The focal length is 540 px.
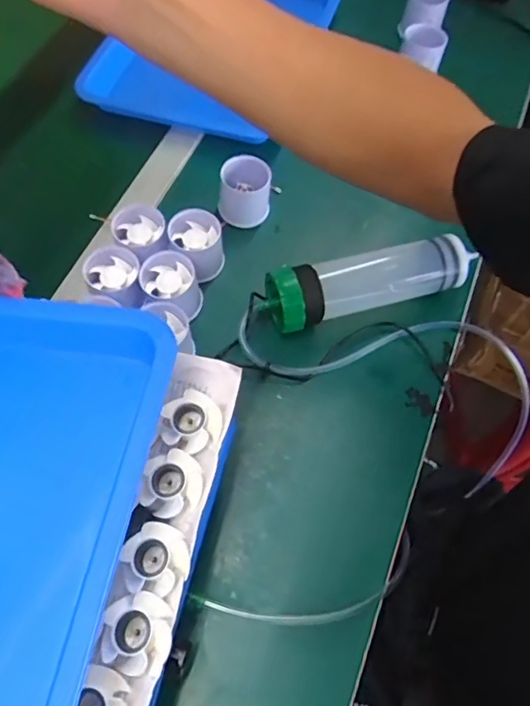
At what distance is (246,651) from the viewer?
41.3cm

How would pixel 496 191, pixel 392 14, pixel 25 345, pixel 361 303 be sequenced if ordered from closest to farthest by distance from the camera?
1. pixel 496 191
2. pixel 25 345
3. pixel 361 303
4. pixel 392 14

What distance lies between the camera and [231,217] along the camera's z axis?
58.5 centimetres

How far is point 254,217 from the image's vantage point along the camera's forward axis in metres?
0.584

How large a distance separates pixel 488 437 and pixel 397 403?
0.702m

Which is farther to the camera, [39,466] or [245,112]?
[39,466]

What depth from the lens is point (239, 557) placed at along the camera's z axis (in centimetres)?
43.9

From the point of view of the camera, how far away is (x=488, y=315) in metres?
0.721

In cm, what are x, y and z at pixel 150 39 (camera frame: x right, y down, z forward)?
(-6.3, -17.0, 29.4)

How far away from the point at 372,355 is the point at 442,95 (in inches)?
9.36

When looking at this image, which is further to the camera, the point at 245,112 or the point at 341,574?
the point at 341,574

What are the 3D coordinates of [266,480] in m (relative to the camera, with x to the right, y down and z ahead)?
(0.001, 0.111, 0.465)

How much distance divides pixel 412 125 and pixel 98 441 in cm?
32.3

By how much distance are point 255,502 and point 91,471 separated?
0.138 m

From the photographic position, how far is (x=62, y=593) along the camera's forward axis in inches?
15.80

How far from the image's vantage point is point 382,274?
545mm

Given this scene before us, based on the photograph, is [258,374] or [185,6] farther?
[258,374]

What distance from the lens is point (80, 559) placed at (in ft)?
1.362

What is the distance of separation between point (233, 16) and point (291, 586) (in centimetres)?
39.8

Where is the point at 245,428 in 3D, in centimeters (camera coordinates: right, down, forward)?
(-1.7, 6.9, 48.8)

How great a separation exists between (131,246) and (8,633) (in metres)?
0.341

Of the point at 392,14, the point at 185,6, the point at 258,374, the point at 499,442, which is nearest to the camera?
the point at 185,6

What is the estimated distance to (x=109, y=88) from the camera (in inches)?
24.01
